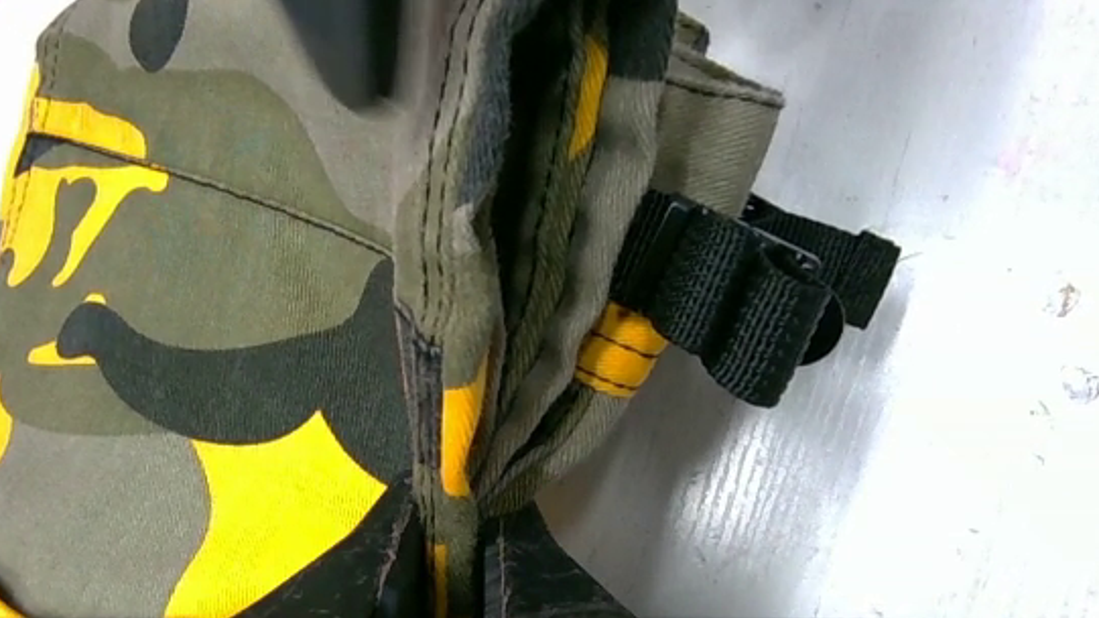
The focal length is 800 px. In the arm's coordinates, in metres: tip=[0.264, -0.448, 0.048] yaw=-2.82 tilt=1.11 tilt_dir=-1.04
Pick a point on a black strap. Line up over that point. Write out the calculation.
Black strap: at (738, 295)
Where the gripper would land: (521, 504)
Error right in the picture ≈ 0.053 m
Error up in the picture ≈ 0.023 m
Picture right, in the arm's axes = (cos(yaw), sin(yaw)) = (cos(-2.82), sin(-2.82)) = (-0.949, -0.316)
Picture up, in the arm's axes = (-sin(yaw), cos(yaw)) = (0.316, -0.949)
Move = error right · picture right + error up · picture up = 0.053 · (-0.949, -0.316) + 0.023 · (0.316, -0.949) = (-0.043, -0.039) m
New position = tip + move = (0.264, -0.448) + (-0.043, -0.039) = (0.221, -0.487) m
Length of the move = √((-0.043)² + (-0.039)²) = 0.058 m
Already lined up (within 0.02 m)? 0.058 ≥ 0.02, so no
